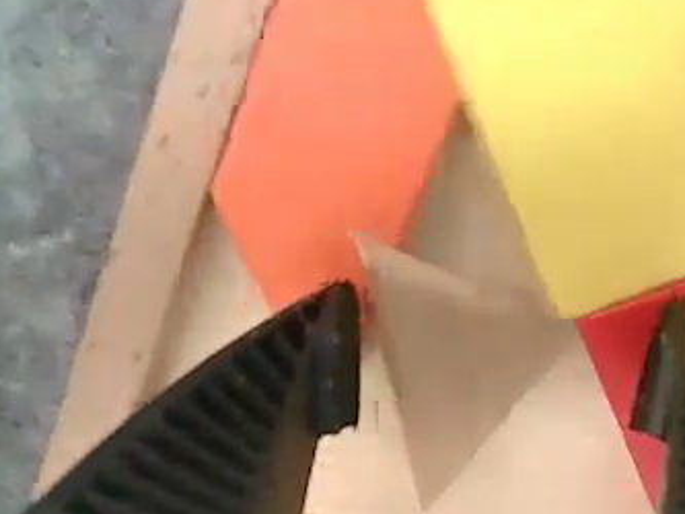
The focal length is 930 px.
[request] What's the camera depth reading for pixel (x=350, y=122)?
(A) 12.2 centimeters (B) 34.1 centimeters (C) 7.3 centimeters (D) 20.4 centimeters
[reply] A
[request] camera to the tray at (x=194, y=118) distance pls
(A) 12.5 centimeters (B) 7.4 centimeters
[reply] A
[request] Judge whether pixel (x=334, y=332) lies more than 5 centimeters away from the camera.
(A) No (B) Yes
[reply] B
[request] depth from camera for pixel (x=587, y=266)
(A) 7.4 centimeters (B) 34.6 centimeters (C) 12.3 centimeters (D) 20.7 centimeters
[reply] C
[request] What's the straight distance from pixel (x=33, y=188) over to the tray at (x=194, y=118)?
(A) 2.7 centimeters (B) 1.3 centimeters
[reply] A
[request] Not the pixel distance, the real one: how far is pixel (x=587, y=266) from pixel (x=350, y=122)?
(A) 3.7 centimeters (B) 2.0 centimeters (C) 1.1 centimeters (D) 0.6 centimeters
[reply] A
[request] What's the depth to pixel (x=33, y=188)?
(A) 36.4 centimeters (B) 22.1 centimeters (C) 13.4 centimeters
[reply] C
